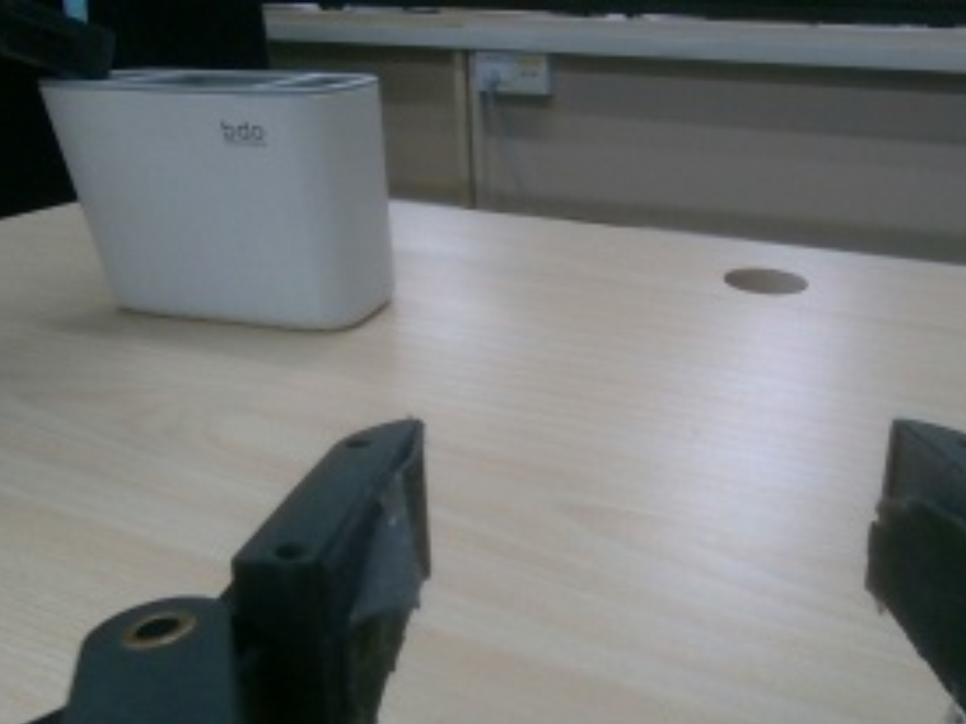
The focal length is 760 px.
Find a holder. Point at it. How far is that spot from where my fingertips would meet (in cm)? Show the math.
Where the fingertips would meet: at (643, 463), depth ≈ 11.2 cm
Holder: at (236, 201), depth ≈ 34.9 cm
Ahead = object depth - fingertip depth = 34.9 - 11.2 = 23.7 cm
Right of the fingertips ≈ -16.9 cm
Down from the fingertips ≈ -10.7 cm
Distance = √(ahead² + right² + down²) = √(23.7² + (-16.9)² + (-10.7)²) = 31.0 cm
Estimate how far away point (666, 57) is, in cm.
148.5
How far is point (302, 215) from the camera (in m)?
0.348
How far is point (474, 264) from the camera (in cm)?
47.8
